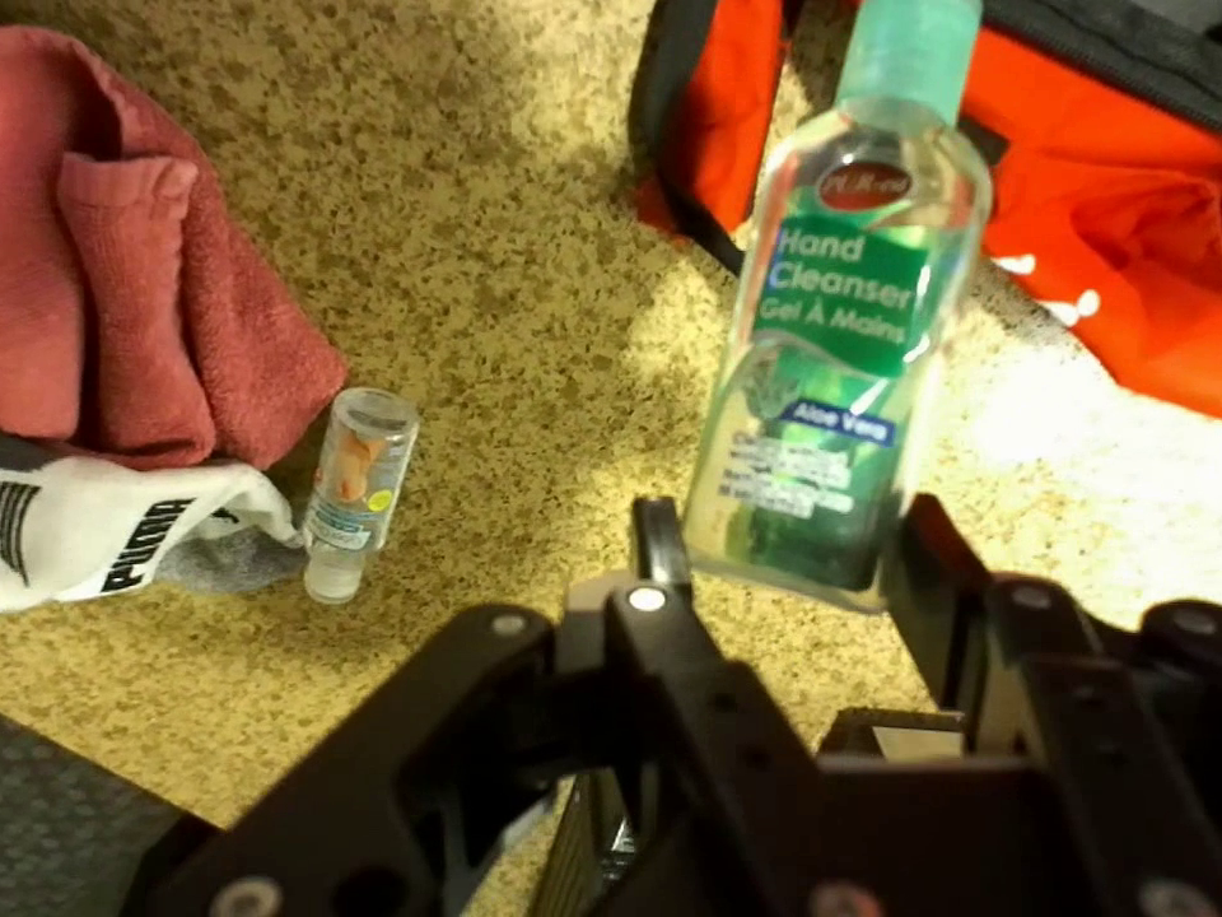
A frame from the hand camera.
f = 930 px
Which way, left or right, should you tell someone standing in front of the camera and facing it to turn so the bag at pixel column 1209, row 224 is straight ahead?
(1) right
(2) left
(2) left
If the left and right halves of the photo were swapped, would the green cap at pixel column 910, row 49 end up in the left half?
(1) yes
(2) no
(1) yes
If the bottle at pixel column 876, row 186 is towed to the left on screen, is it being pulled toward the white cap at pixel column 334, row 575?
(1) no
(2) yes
(2) yes
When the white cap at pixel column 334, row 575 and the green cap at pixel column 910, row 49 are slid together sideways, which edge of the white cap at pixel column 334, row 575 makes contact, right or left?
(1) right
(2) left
(1) right
